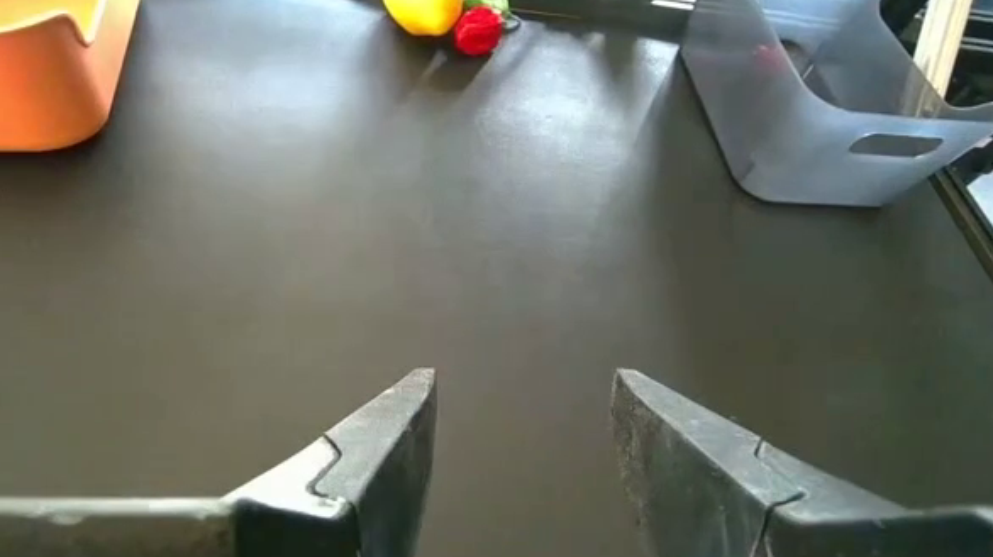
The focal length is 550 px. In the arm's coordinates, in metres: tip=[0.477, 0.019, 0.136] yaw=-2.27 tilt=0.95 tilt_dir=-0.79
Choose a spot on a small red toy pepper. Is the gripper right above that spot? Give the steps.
Small red toy pepper: pixel (480, 27)
Where the gripper would land: (462, 536)
Offset right in the picture ≈ 0.005 m
Offset up in the picture ≈ 0.332 m
Picture right, in the arm's axes = (cos(yaw), sin(yaw)) = (cos(-2.27), sin(-2.27)) = (-0.644, -0.765)
Picture up, in the arm's axes = (-sin(yaw), cos(yaw)) = (0.765, -0.644)
Move = offset right × picture right + offset up × picture up = 0.005 × (-0.644, -0.765) + 0.332 × (0.765, -0.644) = (0.251, -0.218) m
Goal = tip + move = (0.477, 0.019) + (0.251, -0.218) = (0.728, -0.199) m
Distance to move = √(0.251² + (-0.218)²) = 0.332 m
Lined up (within 0.02 m)? 0.332 ≥ 0.02, so no
